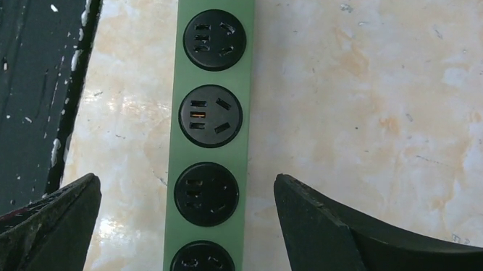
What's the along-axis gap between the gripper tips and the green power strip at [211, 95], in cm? Approximately 5.4 cm
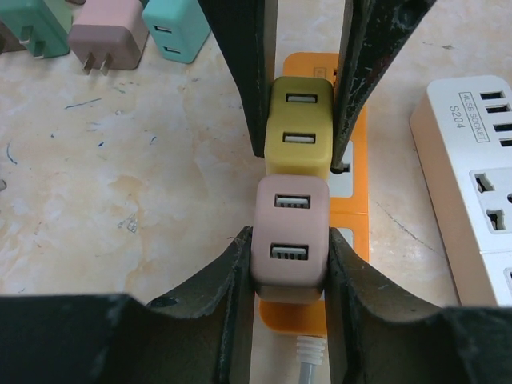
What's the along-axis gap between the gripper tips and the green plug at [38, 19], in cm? Approximately 15.3 cm
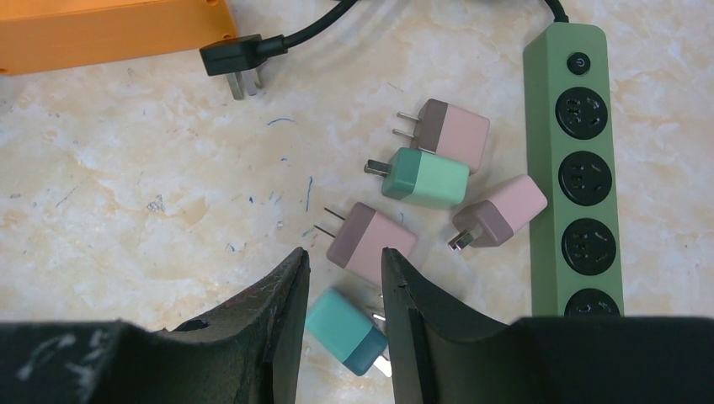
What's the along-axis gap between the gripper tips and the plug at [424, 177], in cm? Approximately 7.1 cm
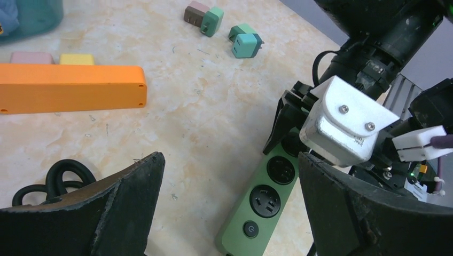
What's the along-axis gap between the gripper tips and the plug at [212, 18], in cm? Approximately 35.3 cm
